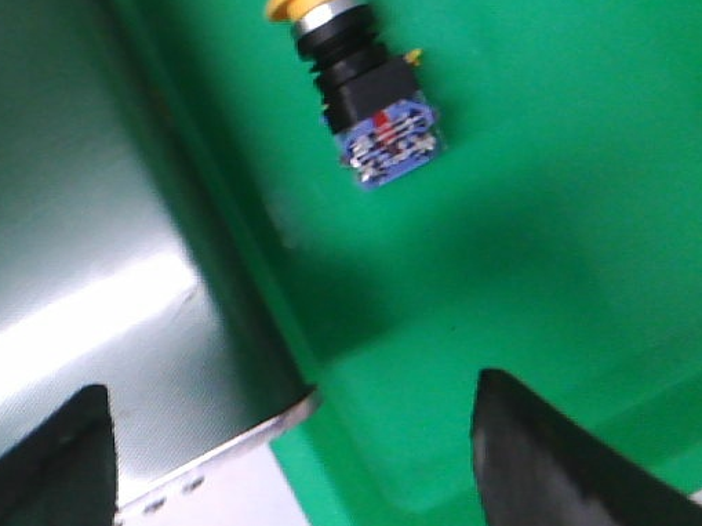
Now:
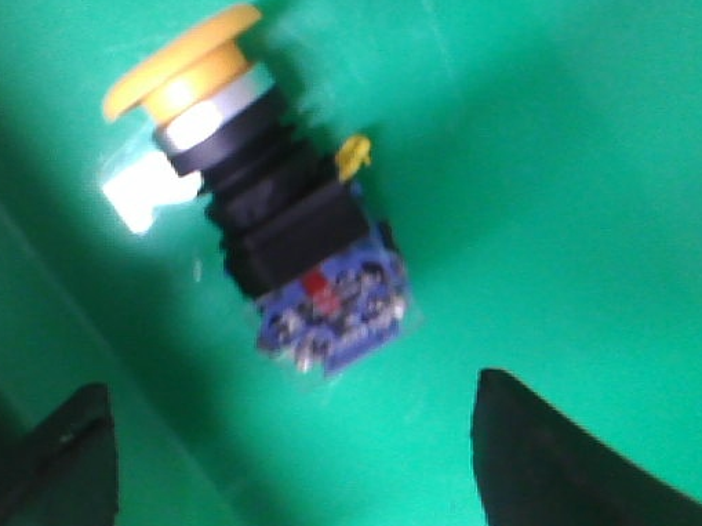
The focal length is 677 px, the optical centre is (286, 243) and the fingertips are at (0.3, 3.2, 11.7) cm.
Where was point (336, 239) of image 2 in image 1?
[396, 94]
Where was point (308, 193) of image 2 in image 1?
[381, 64]
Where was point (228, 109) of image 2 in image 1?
[336, 10]
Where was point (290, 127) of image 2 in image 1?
[374, 34]
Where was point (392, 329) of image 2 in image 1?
[426, 156]
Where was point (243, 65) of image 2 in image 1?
out of view
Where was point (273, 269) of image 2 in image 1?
[355, 109]
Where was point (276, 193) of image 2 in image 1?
[363, 62]
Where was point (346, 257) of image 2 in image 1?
[402, 106]
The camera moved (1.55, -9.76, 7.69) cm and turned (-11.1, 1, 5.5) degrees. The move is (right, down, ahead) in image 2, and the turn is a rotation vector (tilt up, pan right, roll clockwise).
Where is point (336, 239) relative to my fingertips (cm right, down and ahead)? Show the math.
Match in image 1: (396, 94)
Lens distortion: small
Corrected for the turn = (396, 94) rotated by (11.1, -1, -5.5) degrees = (368, -61)
Shift in y = -61 - 239 = -300 px
Pixels from centre = -61 - 243 = -304 px
Depth = (focal length × move down - pixels from centre × move ahead) / shift = (677 × (-9.76) - (-304) × 7.69) / (-300) = (-6607.52 - (-2337.76)) / (-300) = -4269.76 / (-300) = 14.2 cm
Right of the camera = (x - centre x) × depth / focal length = (336 - 286) × 14.2 / 677 = 1.0 cm
Down from the camera = (y - centre y) × depth / focal length = (239 - 243) × 14.2 / 677 = -0.1 cm
Offset = (right, down, depth) - fingertips = (1.0, -0.1, 14.2) - (0.3, 3.2, 11.7) = (0.7, -3.3, 2.5) cm
Between the fingers? no
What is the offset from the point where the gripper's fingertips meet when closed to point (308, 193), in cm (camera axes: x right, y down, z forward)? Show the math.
Match in image 1: (381, 64)
Lens distortion: small
Corrected for the turn = (381, 64) rotated by (11.1, -1, -5.5) degrees = (350, -94)
Shift in y = -94 - 193 = -287 px
Pixels from centre = -94 - 243 = -337 px
Depth = (focal length × move down - pixels from centre × move ahead) / shift = (677 × (-9.76) - (-337) × 7.69) / (-287) = (-6607.52 - (-2591.53)) / (-287) = -4015.99 / (-287) = 14.0 cm
Right of the camera = (x - centre x) × depth / focal length = (308 - 286) × 14.0 / 677 = 0.5 cm
Down from the camera = (y - centre y) × depth / focal length = (193 - 243) × 14.0 / 677 = -1.0 cm
Offset = (right, down, depth) - fingertips = (0.5, -1.0, 14.0) - (0.3, 3.2, 11.7) = (0.2, -4.2, 2.3) cm
Between the fingers? no
